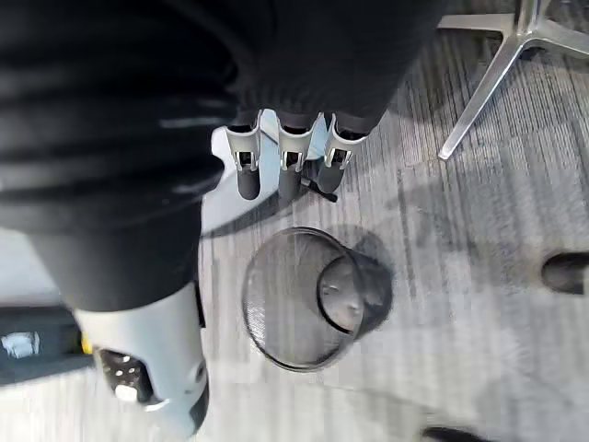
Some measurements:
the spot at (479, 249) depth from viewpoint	50 cm.
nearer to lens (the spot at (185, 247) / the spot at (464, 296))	The spot at (185, 247).
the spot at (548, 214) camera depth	45 cm.
